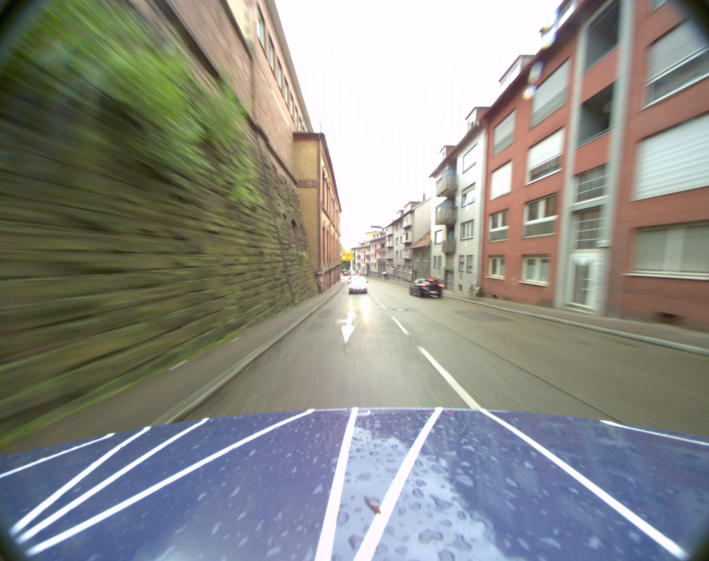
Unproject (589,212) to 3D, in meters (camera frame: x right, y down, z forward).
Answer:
(9.04, -2.73, 9.63)

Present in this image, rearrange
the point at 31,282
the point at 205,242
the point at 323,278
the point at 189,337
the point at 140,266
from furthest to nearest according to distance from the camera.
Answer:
the point at 323,278 > the point at 205,242 > the point at 189,337 > the point at 140,266 > the point at 31,282

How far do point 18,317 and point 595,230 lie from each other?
15419 mm

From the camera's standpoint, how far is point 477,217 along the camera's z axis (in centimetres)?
1831

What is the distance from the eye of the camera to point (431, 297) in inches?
779

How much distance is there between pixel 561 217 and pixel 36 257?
14908 mm

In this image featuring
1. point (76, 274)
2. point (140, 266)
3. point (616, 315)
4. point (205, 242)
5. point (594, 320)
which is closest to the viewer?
point (76, 274)

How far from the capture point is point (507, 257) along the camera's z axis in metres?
14.6

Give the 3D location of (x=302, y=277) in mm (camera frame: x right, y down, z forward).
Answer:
(-3346, -390, 15570)

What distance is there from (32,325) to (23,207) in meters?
1.29

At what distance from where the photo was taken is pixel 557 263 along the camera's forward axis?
11.0m

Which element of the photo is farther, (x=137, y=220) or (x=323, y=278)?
(x=323, y=278)

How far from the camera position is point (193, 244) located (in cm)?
534

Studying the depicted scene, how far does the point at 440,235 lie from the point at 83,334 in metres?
29.6

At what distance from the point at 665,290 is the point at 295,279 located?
1403 centimetres

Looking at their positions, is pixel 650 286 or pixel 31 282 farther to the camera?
pixel 650 286

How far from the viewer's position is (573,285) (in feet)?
34.1

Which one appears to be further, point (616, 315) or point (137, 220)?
point (616, 315)

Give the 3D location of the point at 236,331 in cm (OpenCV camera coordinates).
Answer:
(-307, 125, 641)

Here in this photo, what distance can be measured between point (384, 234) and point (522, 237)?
173ft

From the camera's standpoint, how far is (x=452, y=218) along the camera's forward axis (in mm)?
22107

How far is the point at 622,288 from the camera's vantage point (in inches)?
325

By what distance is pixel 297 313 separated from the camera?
36.3 ft
